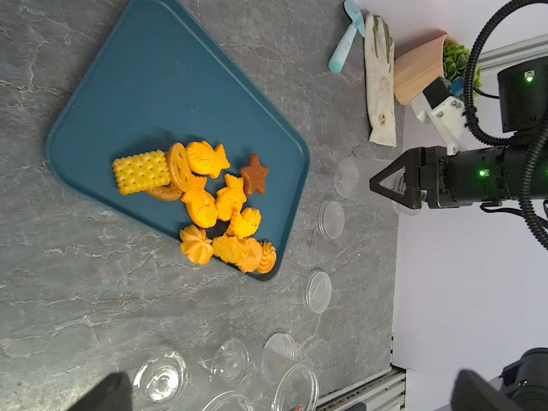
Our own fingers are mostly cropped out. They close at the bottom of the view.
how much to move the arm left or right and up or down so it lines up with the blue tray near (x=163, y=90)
Left by 128 mm, up by 39 mm.
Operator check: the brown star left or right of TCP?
Left.
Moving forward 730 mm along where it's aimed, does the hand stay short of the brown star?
Nope.
